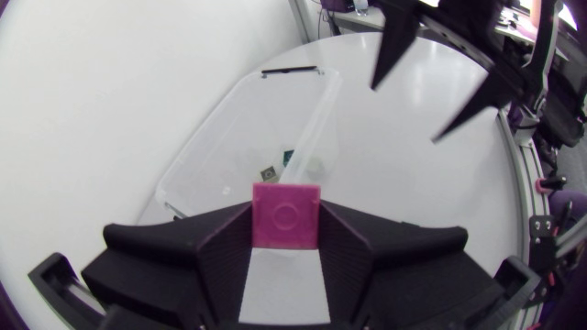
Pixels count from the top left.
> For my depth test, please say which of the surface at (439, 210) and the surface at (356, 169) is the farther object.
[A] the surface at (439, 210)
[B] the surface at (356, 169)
B
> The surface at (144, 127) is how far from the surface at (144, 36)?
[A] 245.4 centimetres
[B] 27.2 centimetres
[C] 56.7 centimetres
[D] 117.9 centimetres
B
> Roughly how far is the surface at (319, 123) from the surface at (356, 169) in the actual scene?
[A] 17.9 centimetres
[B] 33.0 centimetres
A
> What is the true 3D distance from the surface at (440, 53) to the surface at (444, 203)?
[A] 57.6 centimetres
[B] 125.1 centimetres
A
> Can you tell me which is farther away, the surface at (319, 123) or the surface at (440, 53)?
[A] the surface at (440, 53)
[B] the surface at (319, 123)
A
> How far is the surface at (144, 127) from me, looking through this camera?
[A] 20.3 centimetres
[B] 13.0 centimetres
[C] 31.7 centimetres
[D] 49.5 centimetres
D
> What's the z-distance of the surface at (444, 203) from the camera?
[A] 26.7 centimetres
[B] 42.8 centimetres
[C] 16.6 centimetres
A
